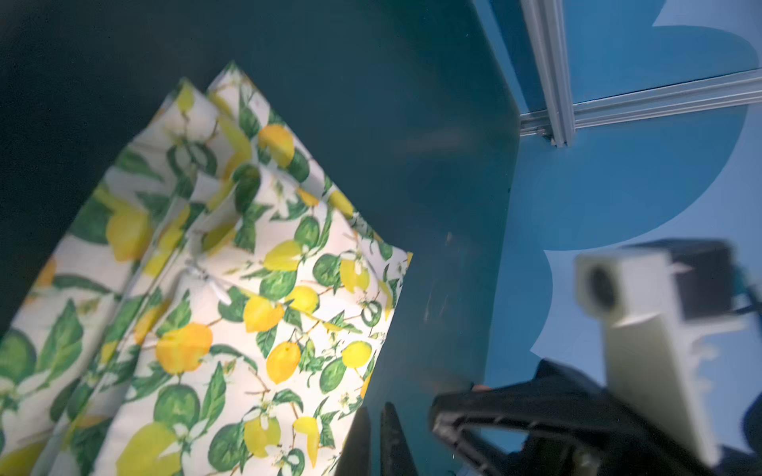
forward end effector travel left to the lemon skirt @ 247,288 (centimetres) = 5.4
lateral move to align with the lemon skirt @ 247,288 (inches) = left: 2.5
